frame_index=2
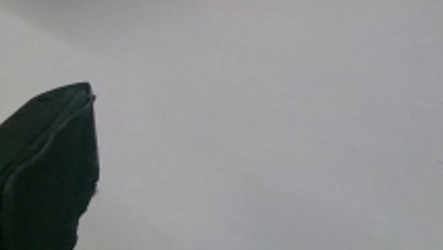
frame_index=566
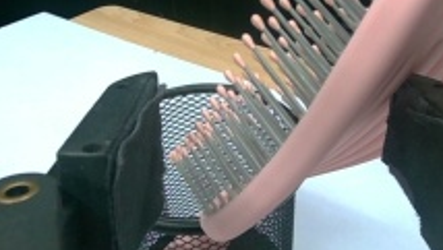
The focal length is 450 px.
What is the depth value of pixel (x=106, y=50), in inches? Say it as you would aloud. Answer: Nineteen inches.
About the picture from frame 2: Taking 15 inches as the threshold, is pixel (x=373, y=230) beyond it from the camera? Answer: No.
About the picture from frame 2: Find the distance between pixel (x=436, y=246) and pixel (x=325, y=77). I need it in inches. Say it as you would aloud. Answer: Four inches.
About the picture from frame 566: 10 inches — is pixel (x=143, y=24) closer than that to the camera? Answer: No.
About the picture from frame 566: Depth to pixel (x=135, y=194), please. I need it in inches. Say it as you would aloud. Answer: Three inches.
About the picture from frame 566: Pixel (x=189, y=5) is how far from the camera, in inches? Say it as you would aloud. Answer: Sixty inches.
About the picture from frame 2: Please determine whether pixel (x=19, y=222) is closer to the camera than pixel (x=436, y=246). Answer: Yes.
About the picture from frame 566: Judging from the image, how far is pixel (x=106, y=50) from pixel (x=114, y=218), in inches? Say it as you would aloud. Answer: Seventeen inches.
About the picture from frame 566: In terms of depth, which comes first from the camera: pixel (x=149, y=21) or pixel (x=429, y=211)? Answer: Pixel (x=429, y=211).
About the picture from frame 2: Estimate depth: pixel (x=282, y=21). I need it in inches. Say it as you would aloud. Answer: Twelve inches.
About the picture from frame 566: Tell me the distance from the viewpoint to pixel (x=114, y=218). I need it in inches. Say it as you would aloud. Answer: Three inches.
